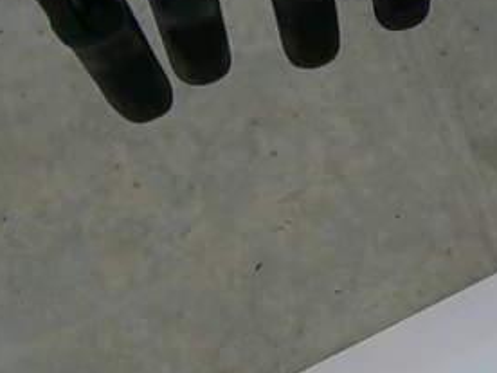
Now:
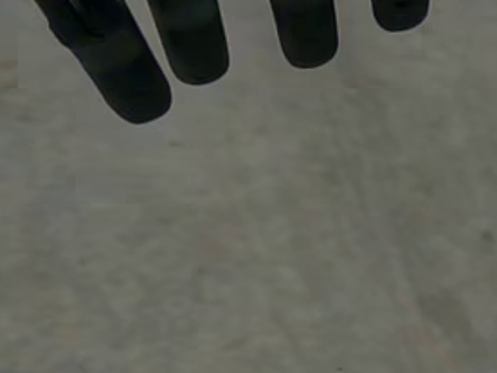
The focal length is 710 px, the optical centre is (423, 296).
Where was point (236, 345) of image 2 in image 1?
[294, 196]
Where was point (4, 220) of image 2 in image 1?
[51, 77]
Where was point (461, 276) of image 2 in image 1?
out of view
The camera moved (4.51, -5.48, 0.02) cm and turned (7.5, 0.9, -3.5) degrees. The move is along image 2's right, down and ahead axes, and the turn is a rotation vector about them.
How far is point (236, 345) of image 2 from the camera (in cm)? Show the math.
Match in image 1: (294, 196)
Lens distortion: small
With the camera's turn undone = (294, 196) rotated by (-7.5, -0.9, 3.5) degrees = (287, 281)
Disparity in y = 281 − 345 = -64 px
Pixels from centre = 281 − 296 = -15 px
Depth = (focal length × move down − pixels from centre × move ahead) ÷ disparity = (710 × (-5.48) − (-15) × 0.02) ÷ (-64) = (-3890.8 − (-0.3)) ÷ (-64) = -3890.5 ÷ (-64) = 60.8 cm
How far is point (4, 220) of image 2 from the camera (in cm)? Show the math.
Match in image 1: (51, 77)
Lens distortion: small
With the camera's turn undone = (51, 77) rotated by (-7.5, -0.9, 3.5) degrees = (60, 152)
Disparity in y = 152 − 220 = -68 px
Pixels from centre = 152 − 296 = -144 px
Depth = (focal length × move down − pixels from centre × move ahead) ÷ disparity = (710 × (-5.48) − (-144) × 0.02) ÷ (-68) = (-3890.8 − (-2.88)) ÷ (-68) = -3887.92 ÷ (-68) = 57.2 cm
